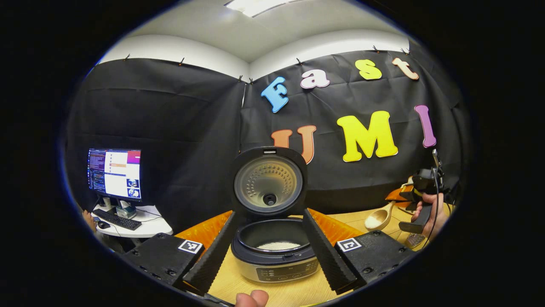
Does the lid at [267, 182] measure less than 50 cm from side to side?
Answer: yes
